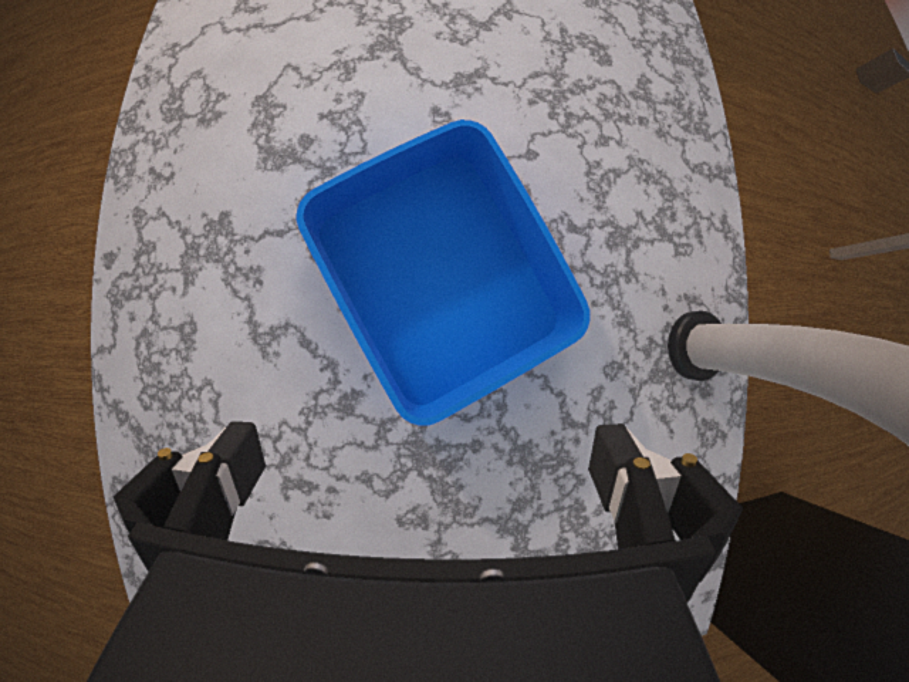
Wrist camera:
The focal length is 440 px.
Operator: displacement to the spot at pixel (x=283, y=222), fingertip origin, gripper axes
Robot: Shift 18.5 centimetres left, 3.5 centimetres up and 37.0 centimetres forward.
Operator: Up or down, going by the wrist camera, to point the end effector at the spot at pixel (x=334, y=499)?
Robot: Head down to aim at the spot at pixel (x=334, y=499).
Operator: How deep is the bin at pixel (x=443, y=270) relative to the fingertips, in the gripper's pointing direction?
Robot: I'd say 36.5 centimetres.
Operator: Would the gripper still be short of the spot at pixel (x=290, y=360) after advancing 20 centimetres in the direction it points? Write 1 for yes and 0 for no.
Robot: 1
